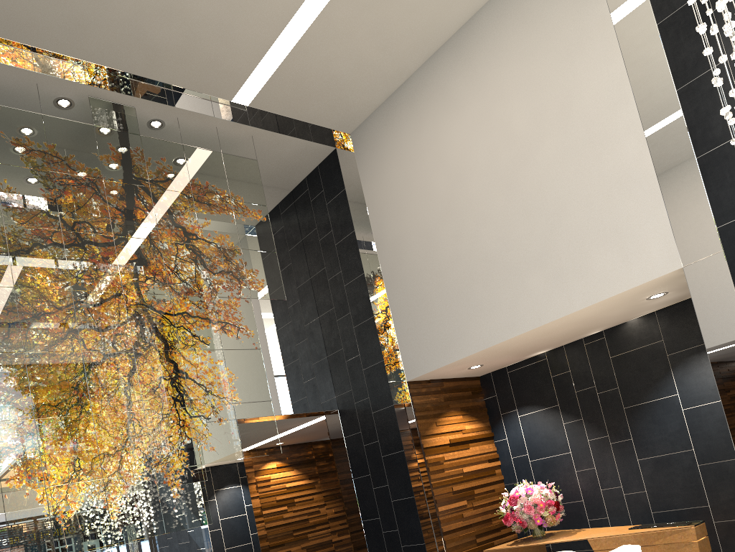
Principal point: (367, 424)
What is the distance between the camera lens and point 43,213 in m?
5.47

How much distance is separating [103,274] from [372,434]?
3.57m

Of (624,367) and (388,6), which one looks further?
(624,367)

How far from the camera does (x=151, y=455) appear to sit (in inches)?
220

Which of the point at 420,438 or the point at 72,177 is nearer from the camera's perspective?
the point at 72,177

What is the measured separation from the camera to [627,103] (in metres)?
5.00

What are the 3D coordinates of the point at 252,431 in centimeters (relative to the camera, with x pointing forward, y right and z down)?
(629, -117, 7)

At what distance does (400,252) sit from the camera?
23.3ft

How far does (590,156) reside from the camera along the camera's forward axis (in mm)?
5275

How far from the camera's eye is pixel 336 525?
448 inches

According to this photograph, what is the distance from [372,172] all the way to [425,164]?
87 centimetres

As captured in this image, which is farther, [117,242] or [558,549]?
[558,549]

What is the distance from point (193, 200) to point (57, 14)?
1879 millimetres

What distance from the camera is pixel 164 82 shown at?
604cm

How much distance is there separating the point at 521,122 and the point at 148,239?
3.72 metres

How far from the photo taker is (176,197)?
20.8 feet

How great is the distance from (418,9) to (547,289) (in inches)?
114

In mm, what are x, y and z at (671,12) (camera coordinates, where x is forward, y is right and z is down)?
(4687, 2302, -3118)

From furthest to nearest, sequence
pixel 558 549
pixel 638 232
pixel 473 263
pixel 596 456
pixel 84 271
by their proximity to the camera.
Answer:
pixel 558 549 > pixel 596 456 > pixel 473 263 > pixel 84 271 > pixel 638 232

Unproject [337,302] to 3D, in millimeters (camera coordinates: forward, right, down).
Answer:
(8048, -387, -1583)

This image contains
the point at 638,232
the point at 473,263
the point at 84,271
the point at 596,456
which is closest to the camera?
the point at 638,232

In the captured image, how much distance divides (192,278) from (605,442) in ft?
15.5

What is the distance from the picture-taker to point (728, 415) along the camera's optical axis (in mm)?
4644
